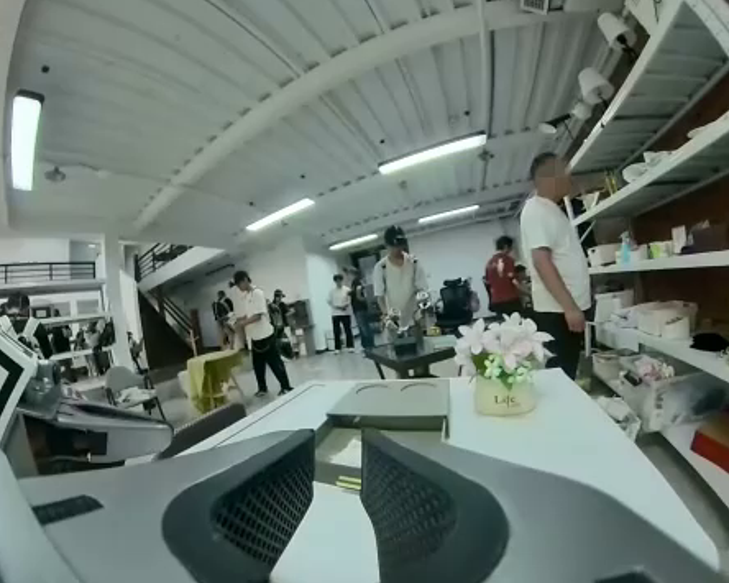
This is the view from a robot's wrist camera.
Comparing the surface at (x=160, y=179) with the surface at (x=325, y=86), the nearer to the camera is the surface at (x=325, y=86).
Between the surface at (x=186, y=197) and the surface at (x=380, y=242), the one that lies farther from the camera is the surface at (x=380, y=242).
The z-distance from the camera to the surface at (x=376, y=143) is 2.8 m.
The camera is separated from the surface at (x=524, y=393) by 0.4 m.
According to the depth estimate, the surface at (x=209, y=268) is 5.1 m from the camera.
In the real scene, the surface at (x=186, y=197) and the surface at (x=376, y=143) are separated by 2.6 m, point to point.
